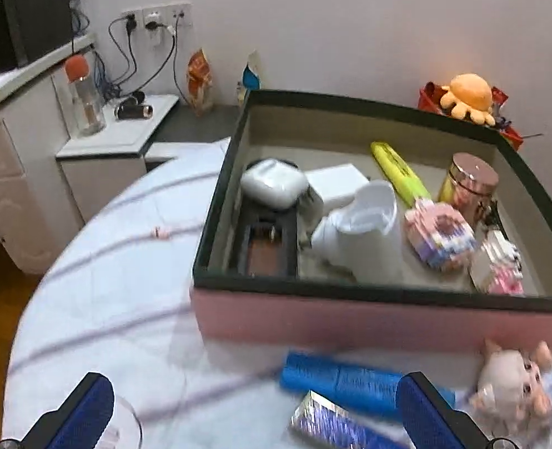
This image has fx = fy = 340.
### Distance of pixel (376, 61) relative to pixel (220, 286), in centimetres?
109.9

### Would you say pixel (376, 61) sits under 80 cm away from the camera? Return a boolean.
false

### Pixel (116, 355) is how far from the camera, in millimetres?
173

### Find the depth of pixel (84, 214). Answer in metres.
1.051

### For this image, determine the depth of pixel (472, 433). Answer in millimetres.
66

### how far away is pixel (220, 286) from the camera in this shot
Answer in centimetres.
15.9

